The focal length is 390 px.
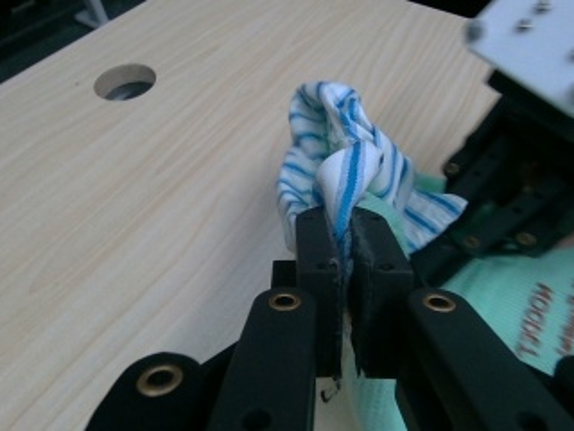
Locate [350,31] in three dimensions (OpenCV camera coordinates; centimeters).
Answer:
(6.1, -17.4, 36.3)

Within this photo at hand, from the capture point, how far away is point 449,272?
18.3 cm

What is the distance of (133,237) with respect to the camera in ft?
0.768

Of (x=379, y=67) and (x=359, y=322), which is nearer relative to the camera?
(x=359, y=322)

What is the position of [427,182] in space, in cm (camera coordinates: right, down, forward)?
(9.4, -2.2, 25.4)

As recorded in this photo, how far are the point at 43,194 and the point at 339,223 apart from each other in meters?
0.230

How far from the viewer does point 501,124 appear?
0.591 ft

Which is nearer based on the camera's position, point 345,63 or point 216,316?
point 216,316

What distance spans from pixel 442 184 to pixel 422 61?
0.461 feet

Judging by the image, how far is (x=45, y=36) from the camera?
159.4 centimetres

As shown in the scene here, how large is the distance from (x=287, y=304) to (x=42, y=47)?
1898 mm

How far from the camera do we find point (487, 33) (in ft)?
0.439

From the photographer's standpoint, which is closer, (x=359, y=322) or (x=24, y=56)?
(x=359, y=322)

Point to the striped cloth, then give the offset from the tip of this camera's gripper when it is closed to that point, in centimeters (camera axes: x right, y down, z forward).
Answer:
(345, 162), offset (0.2, -2.2, 0.2)

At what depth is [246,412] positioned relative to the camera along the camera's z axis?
49mm

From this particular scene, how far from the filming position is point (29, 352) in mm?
196

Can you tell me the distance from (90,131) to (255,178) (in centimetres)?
13.1

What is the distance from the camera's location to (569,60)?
0.389 ft
